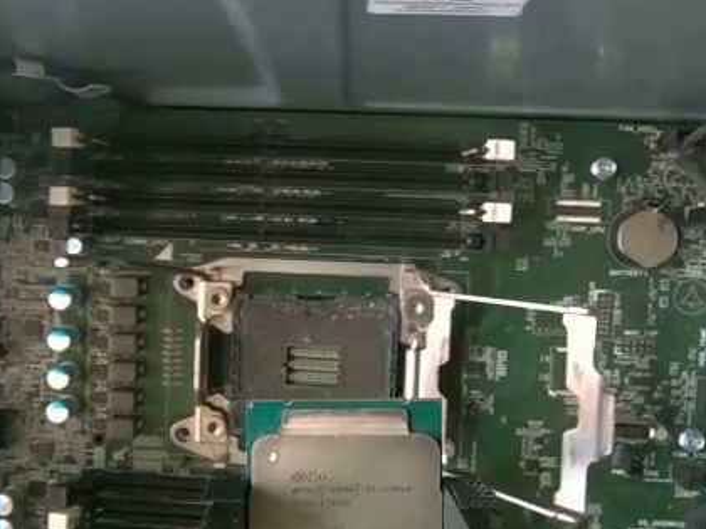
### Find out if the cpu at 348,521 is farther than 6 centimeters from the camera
Yes

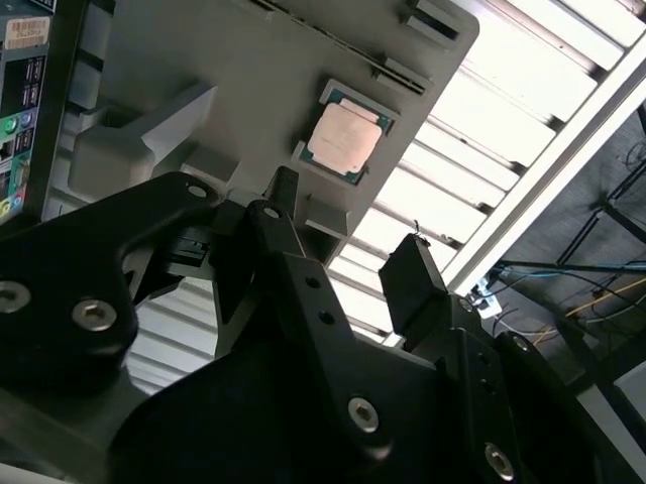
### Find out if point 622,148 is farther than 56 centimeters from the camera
Yes

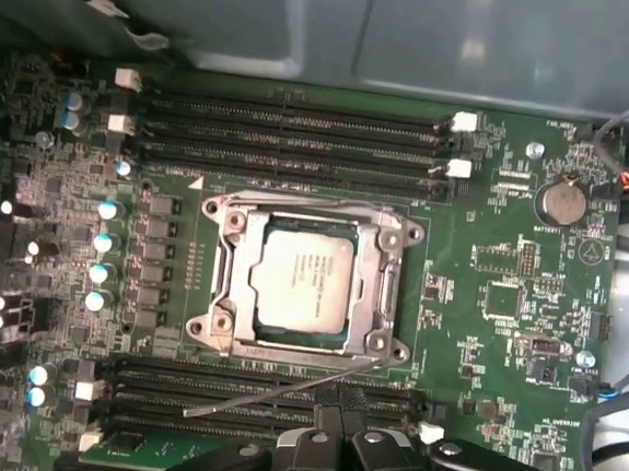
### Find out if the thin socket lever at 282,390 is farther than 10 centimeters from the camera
Yes

